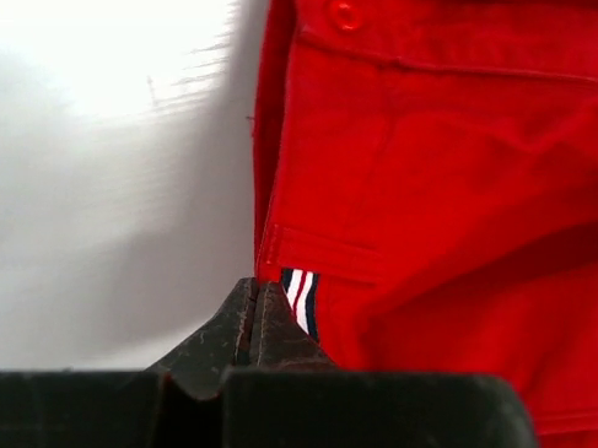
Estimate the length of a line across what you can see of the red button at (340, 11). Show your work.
Real size ≈ 1.1 cm
Endpoints: (330, 1), (357, 28)
Size in pixels = √((357 − 330)² + (28 − 1)²) = 38 px
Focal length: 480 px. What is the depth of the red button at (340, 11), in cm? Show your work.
Distance = focal length × real size / size in pixels = 480 × 1.1 / 38 = 13.9 cm
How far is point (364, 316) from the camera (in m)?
0.175
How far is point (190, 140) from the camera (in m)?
0.206
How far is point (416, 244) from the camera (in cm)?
16.9
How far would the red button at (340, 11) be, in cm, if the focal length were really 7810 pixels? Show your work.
Distance = focal length × real size / size in pixels = 7810 × 1.1 / 38 = 226.1 cm
